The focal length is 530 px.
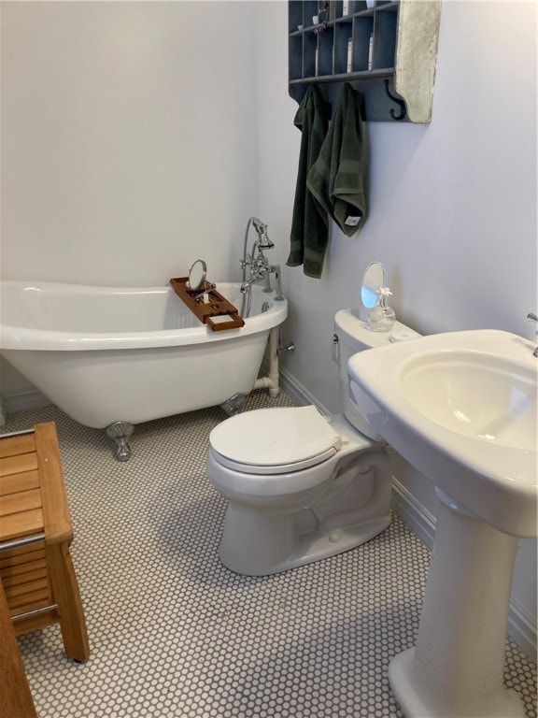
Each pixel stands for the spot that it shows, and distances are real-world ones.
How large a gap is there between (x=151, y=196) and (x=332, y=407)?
1.32 meters

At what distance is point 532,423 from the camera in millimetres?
1099

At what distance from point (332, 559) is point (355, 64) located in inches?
61.1

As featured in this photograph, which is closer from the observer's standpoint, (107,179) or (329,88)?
(329,88)

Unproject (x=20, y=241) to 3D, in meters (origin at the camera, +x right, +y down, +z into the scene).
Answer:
(-1.13, -0.53, 2.41)

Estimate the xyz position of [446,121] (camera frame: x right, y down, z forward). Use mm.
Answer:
(476, -636, 1421)

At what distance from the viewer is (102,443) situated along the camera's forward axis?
2406 millimetres

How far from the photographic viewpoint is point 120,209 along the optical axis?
2.52m

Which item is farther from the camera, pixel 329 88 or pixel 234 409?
pixel 234 409

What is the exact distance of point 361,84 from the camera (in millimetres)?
1710

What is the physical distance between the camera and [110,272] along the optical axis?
2598mm

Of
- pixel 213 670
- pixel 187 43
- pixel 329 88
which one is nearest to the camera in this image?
pixel 213 670

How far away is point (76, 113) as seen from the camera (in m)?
2.32

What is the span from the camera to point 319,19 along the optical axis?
5.64 ft

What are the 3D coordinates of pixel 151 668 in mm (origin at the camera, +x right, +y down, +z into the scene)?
(-317, 838, 1438)

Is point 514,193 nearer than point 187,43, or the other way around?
point 514,193

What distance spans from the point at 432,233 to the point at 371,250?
1.09ft

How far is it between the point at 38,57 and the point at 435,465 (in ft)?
7.55

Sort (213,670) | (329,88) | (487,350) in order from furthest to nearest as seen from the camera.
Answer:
(329,88) > (213,670) > (487,350)

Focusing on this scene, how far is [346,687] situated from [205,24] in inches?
103

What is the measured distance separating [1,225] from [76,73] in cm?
73

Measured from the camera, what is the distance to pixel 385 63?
1.46m

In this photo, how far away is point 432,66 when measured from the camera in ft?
4.63
